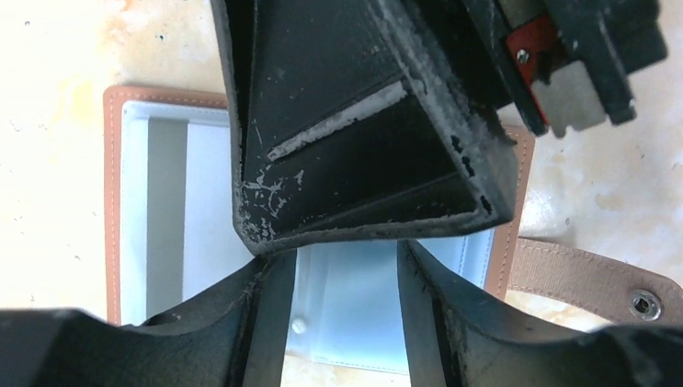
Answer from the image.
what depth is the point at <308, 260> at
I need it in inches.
About 6.3 in.

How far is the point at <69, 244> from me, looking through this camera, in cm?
Looks like 16.7 cm.

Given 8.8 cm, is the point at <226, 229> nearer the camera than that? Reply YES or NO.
NO.

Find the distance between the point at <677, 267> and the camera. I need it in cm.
Somewhere near 15.2 cm.

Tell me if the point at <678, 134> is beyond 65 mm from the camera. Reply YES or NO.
YES.

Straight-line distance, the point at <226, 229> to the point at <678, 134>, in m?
Best guess: 0.173 m.

